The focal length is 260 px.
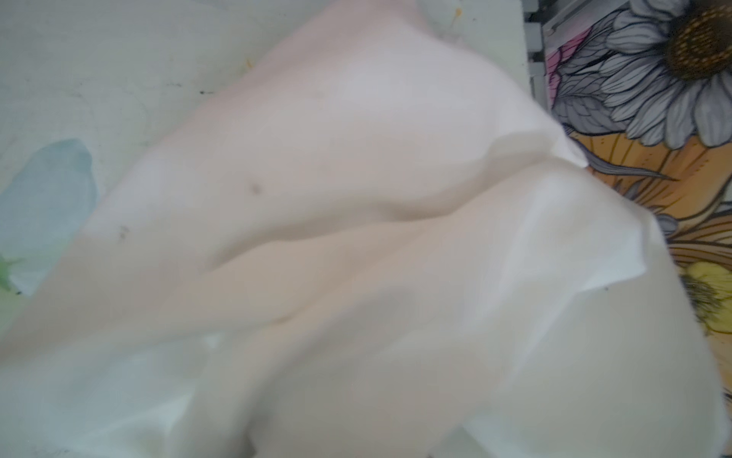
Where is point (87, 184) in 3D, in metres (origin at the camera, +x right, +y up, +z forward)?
(-0.136, 0.027, 0.129)

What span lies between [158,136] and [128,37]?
0.047 m

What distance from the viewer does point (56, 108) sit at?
0.125 m

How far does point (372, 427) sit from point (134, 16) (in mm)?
205

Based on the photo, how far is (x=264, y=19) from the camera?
5.74 inches

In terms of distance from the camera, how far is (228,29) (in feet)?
0.466

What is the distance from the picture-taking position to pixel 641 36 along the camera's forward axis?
7.60 inches

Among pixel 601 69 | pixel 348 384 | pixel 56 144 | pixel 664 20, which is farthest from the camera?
pixel 601 69

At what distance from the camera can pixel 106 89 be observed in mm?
129

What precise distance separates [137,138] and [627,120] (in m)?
0.347

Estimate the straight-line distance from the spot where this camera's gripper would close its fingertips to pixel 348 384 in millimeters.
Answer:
8

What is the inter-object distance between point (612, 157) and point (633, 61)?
68 mm

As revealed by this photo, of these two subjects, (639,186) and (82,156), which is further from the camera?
(639,186)

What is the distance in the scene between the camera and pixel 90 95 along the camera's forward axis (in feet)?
0.419

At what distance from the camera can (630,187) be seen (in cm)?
21.5

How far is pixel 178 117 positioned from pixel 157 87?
0.65 inches

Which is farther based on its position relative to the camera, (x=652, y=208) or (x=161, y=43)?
(x=652, y=208)

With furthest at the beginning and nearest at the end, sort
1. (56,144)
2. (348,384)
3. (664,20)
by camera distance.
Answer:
(664,20)
(56,144)
(348,384)

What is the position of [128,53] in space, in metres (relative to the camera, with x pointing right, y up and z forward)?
(-0.118, 0.090, 0.131)

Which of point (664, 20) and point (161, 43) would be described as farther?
point (664, 20)

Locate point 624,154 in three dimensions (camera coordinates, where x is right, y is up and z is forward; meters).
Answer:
(0.223, 0.068, 0.215)

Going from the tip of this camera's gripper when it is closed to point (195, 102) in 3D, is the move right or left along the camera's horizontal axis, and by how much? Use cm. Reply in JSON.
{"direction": "left", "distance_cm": 8.8}

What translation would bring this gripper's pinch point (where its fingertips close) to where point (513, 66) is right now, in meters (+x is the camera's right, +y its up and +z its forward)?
(0.118, 0.174, 0.098)

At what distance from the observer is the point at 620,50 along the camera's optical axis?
0.206 metres

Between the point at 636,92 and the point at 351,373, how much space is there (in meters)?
0.290

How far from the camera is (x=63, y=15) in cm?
12.4
